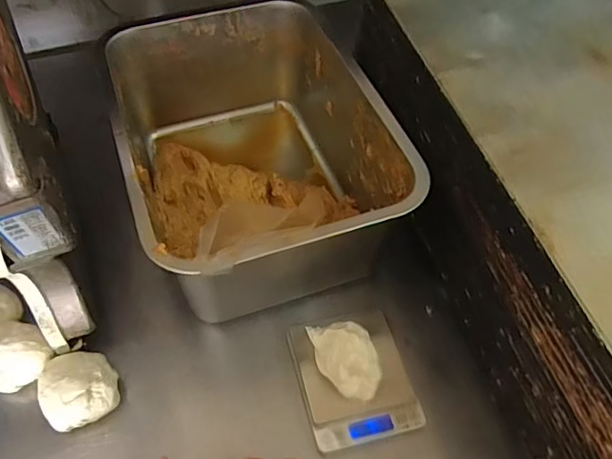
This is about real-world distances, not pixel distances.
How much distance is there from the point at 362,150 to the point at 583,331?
0.295 m

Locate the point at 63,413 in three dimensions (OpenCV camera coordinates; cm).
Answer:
(-21.6, 16.4, 45.8)

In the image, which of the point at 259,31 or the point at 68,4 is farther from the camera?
the point at 68,4

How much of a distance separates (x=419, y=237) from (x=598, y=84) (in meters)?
0.241

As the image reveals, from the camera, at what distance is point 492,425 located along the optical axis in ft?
1.674

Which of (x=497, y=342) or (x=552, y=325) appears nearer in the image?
(x=552, y=325)

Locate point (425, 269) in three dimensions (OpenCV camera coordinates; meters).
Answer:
(0.133, 0.045, 0.586)

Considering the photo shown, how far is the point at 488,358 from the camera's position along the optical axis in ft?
1.662

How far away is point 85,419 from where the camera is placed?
0.463m

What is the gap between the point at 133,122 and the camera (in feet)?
2.113

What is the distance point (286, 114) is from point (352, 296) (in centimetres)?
30.2

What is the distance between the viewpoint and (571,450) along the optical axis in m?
0.409

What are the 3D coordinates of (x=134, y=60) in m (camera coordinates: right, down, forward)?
(-0.202, -0.199, 0.614)

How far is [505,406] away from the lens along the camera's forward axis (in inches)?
19.33

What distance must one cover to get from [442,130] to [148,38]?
354mm

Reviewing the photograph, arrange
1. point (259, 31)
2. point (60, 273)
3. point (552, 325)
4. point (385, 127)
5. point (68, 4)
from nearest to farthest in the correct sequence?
point (552, 325) → point (60, 273) → point (385, 127) → point (259, 31) → point (68, 4)

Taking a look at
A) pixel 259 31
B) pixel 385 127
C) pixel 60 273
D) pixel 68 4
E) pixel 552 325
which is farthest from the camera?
pixel 68 4

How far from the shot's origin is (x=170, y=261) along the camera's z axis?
0.410 m

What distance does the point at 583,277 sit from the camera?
412 mm

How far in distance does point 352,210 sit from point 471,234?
0.569 ft

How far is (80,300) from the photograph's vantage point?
0.477 meters

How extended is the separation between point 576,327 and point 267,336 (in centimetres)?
29.9

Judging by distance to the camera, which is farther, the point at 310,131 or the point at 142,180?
the point at 310,131
